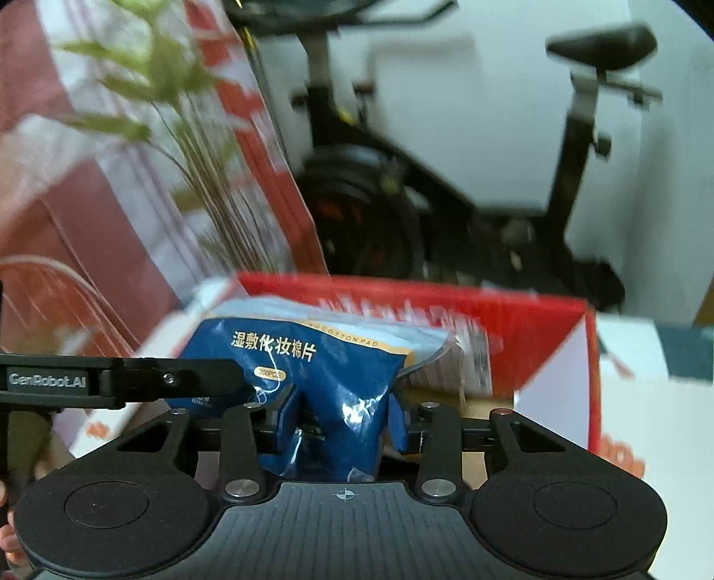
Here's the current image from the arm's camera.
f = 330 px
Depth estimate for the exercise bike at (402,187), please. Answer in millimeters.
748

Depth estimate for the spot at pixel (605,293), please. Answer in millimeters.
750

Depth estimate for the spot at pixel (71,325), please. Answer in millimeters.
377

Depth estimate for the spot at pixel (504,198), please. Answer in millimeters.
883

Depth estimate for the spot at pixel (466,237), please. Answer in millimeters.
748

